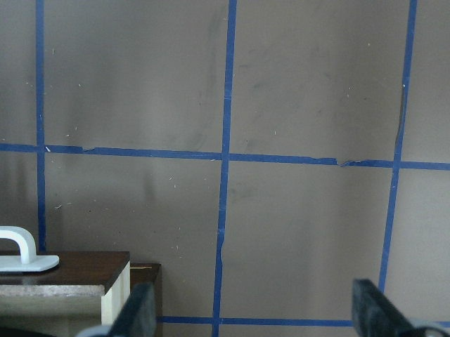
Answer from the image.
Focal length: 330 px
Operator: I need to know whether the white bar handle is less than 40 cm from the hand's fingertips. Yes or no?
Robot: Yes.
